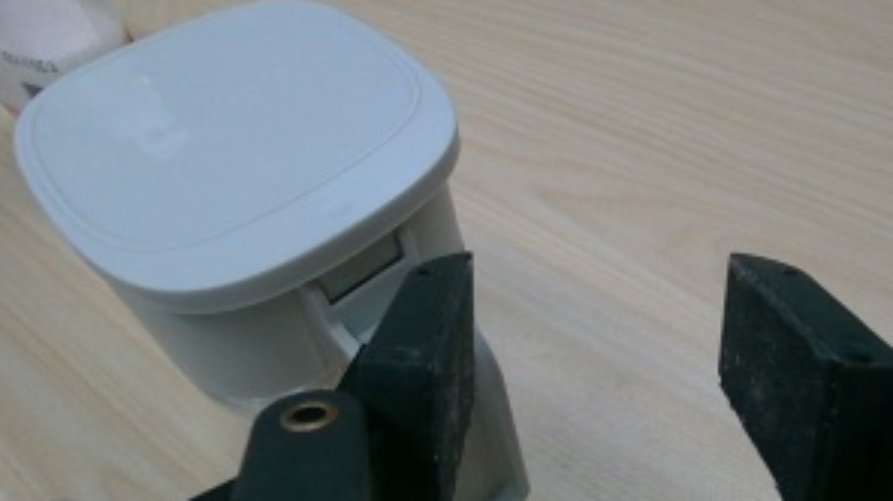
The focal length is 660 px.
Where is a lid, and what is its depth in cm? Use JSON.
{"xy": [242, 146], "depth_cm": 12.6}
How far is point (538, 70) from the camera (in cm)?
33.8
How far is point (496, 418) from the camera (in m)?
0.142
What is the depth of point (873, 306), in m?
0.237
